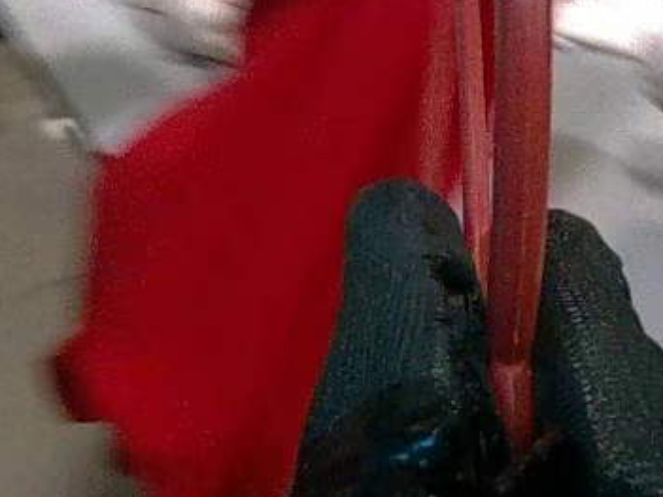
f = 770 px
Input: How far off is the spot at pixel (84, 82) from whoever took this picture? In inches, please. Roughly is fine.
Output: Close to 19 inches.
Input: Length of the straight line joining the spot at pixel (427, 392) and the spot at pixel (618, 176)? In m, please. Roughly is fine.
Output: Just about 0.46 metres.
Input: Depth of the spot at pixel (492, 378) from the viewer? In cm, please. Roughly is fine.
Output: 7 centimetres or so.
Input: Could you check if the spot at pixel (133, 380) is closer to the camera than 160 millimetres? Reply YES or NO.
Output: NO
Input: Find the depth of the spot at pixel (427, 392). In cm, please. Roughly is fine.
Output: Estimated at 6 centimetres.
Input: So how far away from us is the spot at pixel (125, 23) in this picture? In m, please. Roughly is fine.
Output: It's roughly 0.53 metres from the lens.
